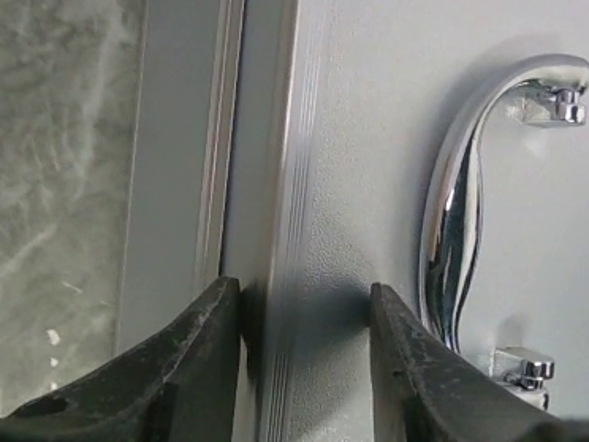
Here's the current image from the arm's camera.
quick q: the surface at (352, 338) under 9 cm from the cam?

no

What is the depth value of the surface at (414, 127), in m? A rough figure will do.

0.15 m

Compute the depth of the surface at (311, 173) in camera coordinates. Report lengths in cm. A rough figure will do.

14 cm

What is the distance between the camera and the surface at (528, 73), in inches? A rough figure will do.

6 in

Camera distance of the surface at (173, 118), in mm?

207 mm

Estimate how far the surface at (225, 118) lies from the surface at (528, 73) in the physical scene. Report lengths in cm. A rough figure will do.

8 cm

